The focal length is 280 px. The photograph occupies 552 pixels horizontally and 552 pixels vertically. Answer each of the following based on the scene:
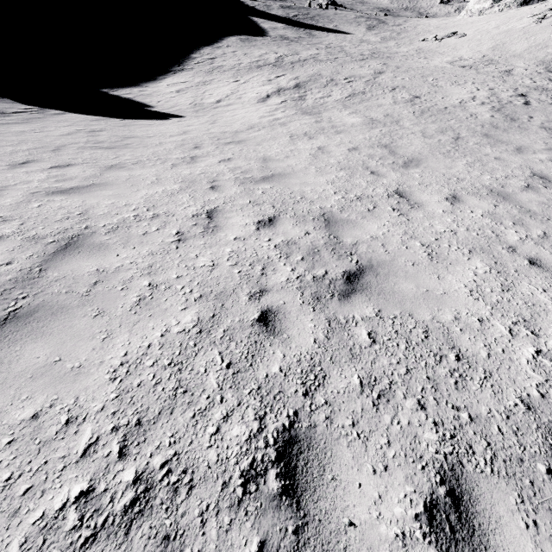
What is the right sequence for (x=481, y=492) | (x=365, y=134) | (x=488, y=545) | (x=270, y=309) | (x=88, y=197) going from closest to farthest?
1. (x=488, y=545)
2. (x=481, y=492)
3. (x=270, y=309)
4. (x=88, y=197)
5. (x=365, y=134)

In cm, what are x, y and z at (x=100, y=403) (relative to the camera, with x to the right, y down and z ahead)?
(-139, 101, 219)

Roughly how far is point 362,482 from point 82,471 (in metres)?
1.87

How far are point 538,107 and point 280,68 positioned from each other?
19.2 metres

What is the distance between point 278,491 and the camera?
1798 millimetres

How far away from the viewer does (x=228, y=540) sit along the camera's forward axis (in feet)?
5.24

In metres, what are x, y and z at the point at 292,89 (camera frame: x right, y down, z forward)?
(1.16, -12.84, 18.98)

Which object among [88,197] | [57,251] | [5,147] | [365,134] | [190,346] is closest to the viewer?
[190,346]

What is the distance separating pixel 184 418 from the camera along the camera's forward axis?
212 cm

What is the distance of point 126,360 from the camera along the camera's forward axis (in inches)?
99.2

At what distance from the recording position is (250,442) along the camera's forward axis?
6.63 feet

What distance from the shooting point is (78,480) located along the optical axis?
1.78m

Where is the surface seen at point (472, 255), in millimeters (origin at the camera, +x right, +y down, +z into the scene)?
(3008, -311, 4230)

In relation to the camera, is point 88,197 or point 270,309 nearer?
point 270,309

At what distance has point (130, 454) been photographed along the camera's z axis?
6.28ft

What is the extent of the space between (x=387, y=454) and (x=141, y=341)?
2330mm

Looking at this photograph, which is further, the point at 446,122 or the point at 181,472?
the point at 446,122

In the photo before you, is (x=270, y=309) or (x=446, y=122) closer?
(x=270, y=309)

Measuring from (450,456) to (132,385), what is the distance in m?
2.54

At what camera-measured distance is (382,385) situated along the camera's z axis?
8.07ft

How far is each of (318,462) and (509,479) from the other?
1345 millimetres

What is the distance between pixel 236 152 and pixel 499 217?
284 inches

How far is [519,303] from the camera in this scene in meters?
3.42
